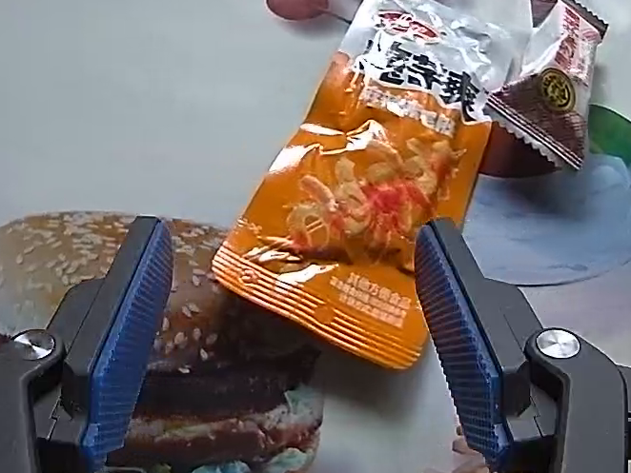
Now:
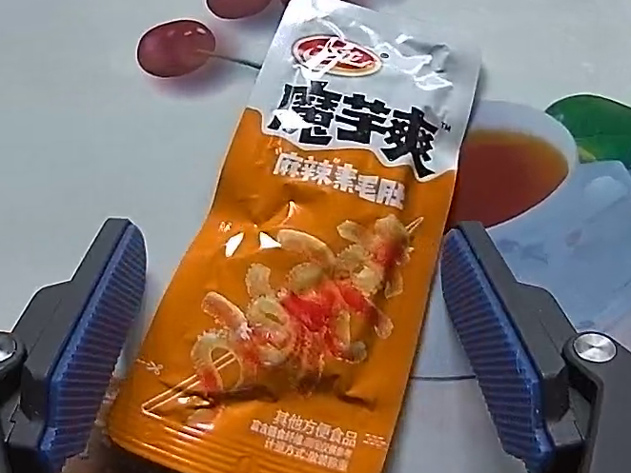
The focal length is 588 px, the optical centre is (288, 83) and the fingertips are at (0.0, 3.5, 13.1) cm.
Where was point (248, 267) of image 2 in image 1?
[337, 160]
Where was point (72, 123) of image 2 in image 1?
[204, 37]
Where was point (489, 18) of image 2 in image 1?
[531, 33]
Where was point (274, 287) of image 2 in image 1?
[356, 177]
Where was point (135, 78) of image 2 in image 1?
[262, 15]
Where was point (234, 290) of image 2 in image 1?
[325, 175]
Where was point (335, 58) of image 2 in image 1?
[407, 28]
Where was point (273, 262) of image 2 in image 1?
[356, 158]
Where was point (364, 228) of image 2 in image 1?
[425, 146]
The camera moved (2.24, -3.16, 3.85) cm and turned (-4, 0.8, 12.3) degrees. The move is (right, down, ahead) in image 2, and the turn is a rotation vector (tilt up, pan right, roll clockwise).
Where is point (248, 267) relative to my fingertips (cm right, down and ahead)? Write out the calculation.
Same point in image 1: (337, 160)
Lens distortion: small
With the camera's turn undone = (337, 160) rotated by (4, -0.8, -12.3) degrees = (339, 108)
Parallax in y = 108 - 267 = -159 px
Pixels from centre = 108 - 83 = 25 px
Depth = (focal length * move down - pixels from centre * move ahead) / parallax = (588 * (-3.16) - 25 * 3.85) / (-159) = (-1858.08 - 96.25) / (-159) = -1954.33 / (-159) = 12.3 cm
Right of the camera: about -0.9 cm
Down from the camera: about 4.0 cm
Offset = (right, down, depth) - fingertips = (-0.9, 4.0, 12.3) - (0.0, 3.5, 13.1) = (-0.9, 0.5, -0.8) cm
Between the fingers? yes
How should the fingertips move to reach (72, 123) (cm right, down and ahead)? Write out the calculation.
Same point in image 1: (204, 37)
Lens distortion: too large to triangulate
Estimated depth: about 14.0 cm
Right of the camera: about -5.4 cm
Down from the camera: about 1.0 cm
Offset = (right, down, depth) - fingertips = (-5.4, 1.0, 14.0) - (0.0, 3.5, 13.1) = (-5.4, -2.5, 0.9) cm
Between the fingers? no
